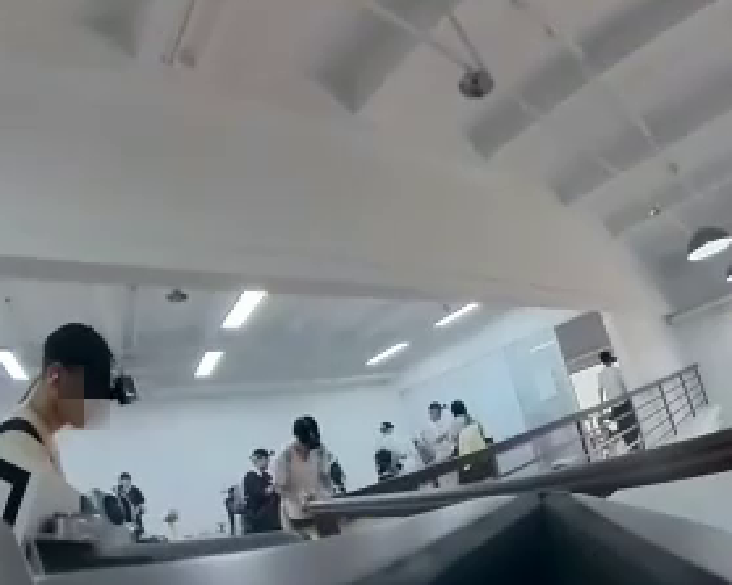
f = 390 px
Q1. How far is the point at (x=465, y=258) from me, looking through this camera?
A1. Close to 3.459 m.

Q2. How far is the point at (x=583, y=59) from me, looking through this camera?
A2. Close to 2.771 m.

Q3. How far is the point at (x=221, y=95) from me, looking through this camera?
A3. Close to 2.805 m.

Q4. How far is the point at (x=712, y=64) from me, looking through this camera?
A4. Close to 2.562 m.

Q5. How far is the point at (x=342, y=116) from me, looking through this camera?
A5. Close to 3.265 m.

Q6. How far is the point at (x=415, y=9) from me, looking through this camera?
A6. Close to 2.504 m.

